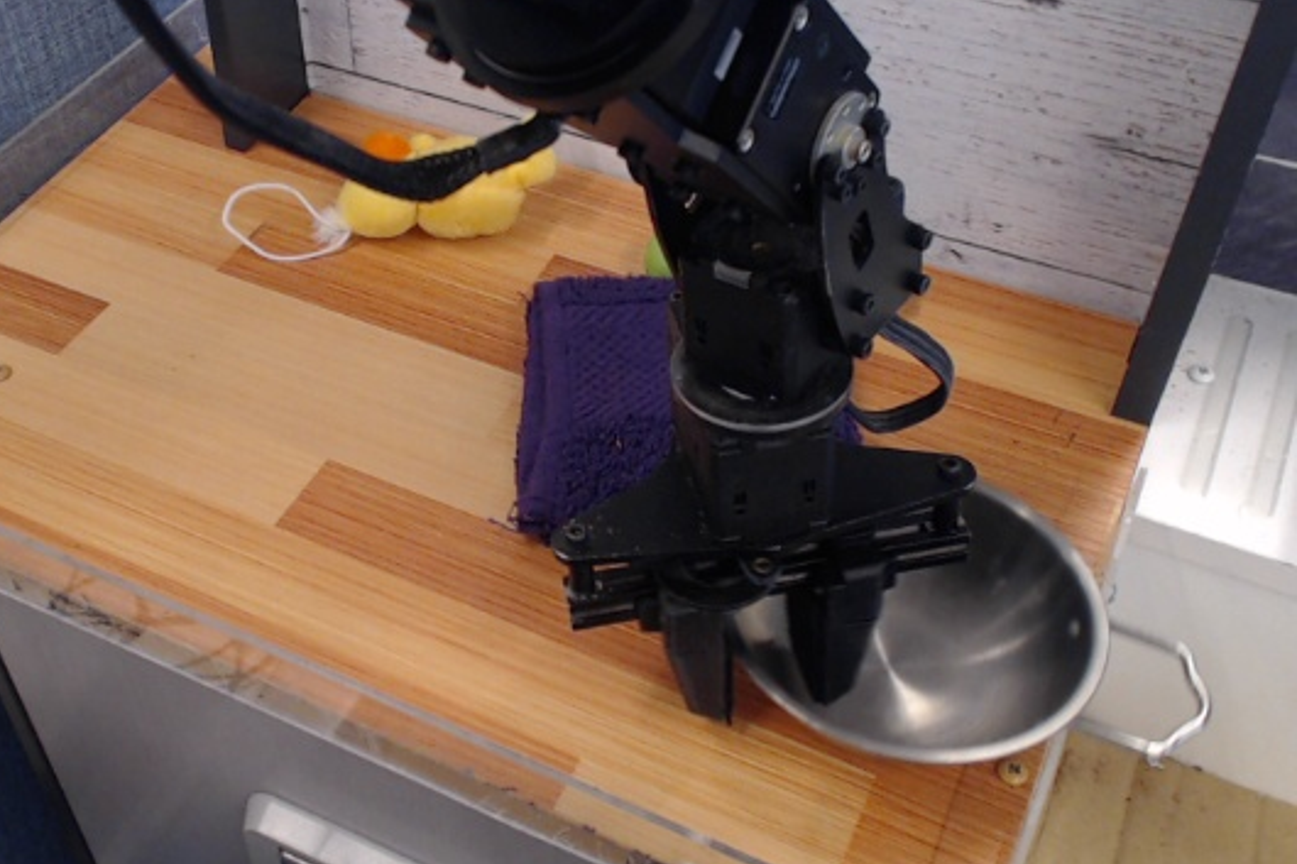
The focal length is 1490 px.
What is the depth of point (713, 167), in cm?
24.6
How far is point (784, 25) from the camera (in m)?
0.246
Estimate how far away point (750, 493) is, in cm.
33.7
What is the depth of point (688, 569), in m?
0.360
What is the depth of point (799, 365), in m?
0.307
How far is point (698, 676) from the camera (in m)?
0.375
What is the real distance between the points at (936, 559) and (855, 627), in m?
0.027
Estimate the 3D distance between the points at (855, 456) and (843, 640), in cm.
4.7
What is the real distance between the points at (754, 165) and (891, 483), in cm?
13.1
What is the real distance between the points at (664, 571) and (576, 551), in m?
0.023
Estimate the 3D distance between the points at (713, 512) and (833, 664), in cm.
6.7
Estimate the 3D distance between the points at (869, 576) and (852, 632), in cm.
2.0
